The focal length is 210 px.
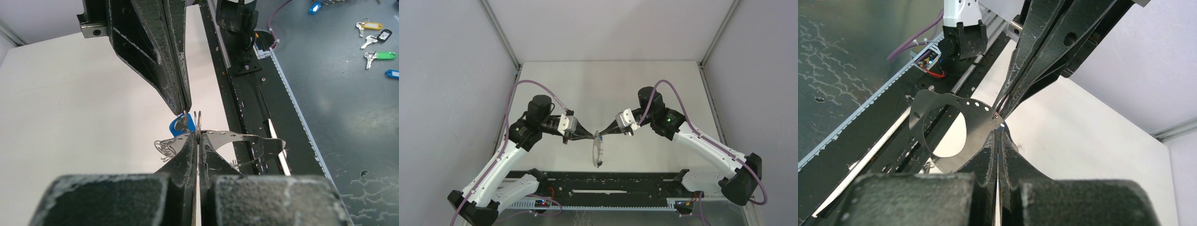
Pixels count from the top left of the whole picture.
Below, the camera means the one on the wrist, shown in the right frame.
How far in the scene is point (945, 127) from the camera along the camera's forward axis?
45.3 cm

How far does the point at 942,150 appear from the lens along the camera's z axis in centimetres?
42.7

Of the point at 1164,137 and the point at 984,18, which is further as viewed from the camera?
the point at 1164,137

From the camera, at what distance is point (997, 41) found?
0.648 metres

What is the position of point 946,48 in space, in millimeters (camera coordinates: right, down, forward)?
(-103, -131, 421)

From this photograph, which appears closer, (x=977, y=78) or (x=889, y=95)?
(x=889, y=95)

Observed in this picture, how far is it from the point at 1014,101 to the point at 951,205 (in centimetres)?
13.2

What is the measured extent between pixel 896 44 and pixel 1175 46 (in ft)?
2.431

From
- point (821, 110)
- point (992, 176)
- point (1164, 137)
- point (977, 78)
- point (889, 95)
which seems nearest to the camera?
point (992, 176)

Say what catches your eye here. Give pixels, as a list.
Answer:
- keyring [939, 99]

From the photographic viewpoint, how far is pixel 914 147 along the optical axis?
0.405 m

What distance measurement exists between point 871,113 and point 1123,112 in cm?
82.9

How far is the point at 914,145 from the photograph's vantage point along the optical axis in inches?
15.93

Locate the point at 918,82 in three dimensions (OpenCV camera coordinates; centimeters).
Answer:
(-17.9, -7.0, 46.8)

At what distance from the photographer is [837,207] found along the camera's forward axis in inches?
12.58

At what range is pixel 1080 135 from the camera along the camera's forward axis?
0.599 m

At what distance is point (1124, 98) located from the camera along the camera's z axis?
0.744m

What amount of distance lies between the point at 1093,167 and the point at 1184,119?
1.433 ft
